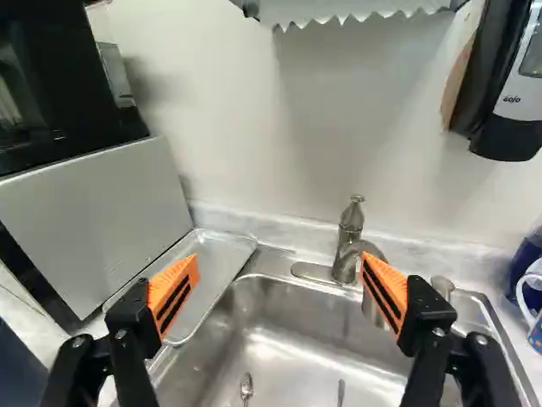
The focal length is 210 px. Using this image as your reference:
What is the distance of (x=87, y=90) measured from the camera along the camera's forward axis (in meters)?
0.399

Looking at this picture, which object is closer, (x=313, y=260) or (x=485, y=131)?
(x=485, y=131)

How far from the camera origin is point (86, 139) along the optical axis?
40.8cm

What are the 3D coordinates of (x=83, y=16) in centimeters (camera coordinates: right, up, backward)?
(-33.5, 33.3, -37.4)

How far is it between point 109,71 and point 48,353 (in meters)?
0.578

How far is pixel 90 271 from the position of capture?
415 millimetres

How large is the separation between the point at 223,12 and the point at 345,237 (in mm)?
524

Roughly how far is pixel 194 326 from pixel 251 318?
199 millimetres

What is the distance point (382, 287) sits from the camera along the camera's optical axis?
0.451 feet

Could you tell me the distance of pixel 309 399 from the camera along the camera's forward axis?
45.5 centimetres

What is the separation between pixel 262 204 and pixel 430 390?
554mm

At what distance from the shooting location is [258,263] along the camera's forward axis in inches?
22.26

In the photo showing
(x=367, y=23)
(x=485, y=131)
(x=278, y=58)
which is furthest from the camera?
(x=278, y=58)

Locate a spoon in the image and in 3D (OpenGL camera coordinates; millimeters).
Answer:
[246,387], at (-61, -446, -475)

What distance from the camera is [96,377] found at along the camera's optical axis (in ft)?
0.334

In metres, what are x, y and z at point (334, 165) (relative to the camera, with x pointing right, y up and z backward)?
(0.152, 0.088, -0.490)

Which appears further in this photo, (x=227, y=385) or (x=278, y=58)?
(x=227, y=385)

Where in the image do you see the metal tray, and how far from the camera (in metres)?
(222, 256), 0.591 metres

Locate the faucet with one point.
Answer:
[346, 247]

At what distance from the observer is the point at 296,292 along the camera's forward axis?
50.0 centimetres
